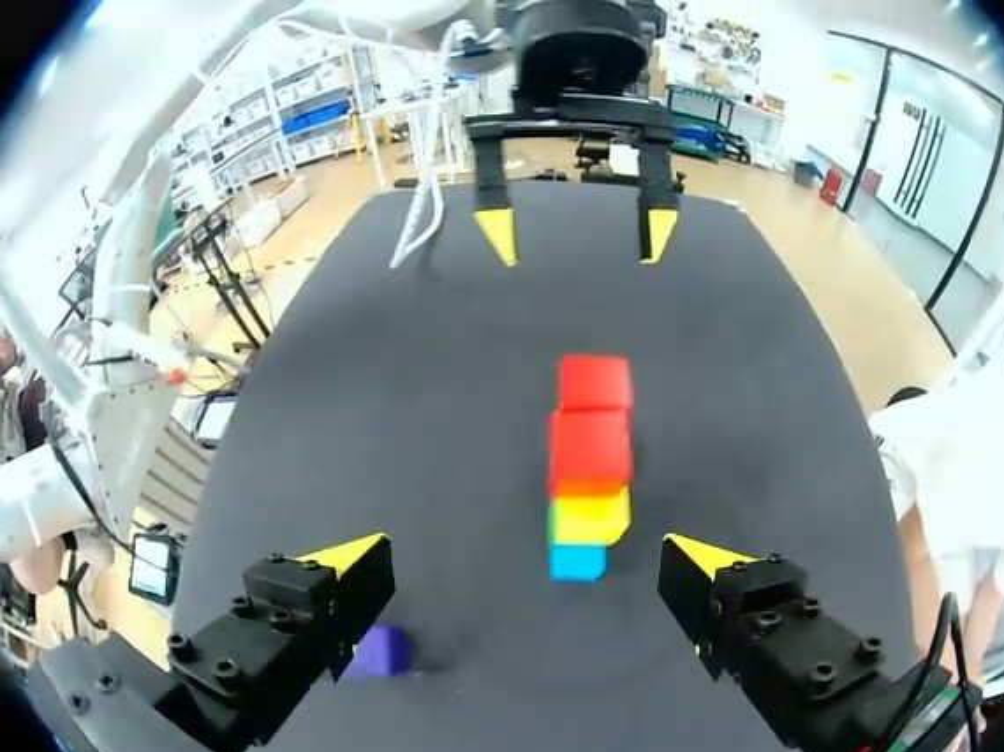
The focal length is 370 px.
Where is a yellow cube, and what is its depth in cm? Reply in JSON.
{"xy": [585, 520], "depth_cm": 15.8}
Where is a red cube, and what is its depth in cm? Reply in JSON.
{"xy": [592, 379], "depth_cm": 16.1}
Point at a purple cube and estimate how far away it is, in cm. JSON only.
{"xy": [381, 656], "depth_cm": 16.3}
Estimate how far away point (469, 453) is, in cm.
27.2
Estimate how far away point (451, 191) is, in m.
0.53
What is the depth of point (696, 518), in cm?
24.1
